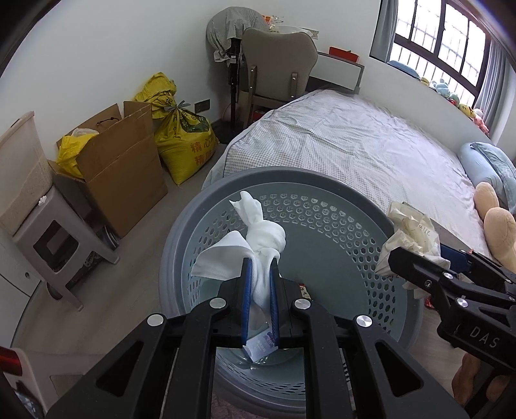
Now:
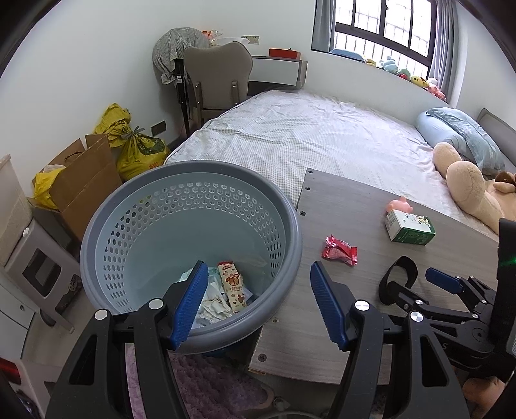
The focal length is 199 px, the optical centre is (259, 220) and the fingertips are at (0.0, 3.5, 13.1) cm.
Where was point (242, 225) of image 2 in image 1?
[329, 245]
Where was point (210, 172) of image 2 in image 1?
[311, 185]
